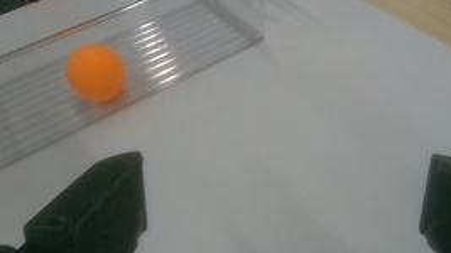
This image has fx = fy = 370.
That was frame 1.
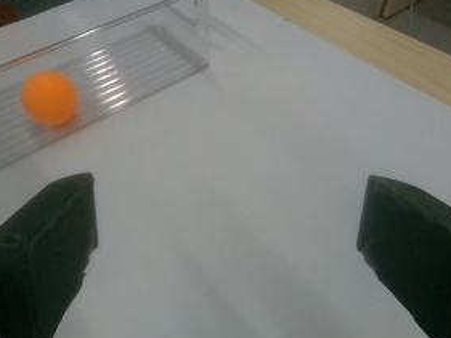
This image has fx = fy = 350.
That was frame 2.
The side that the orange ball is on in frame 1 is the left.
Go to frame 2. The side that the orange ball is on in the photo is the left.
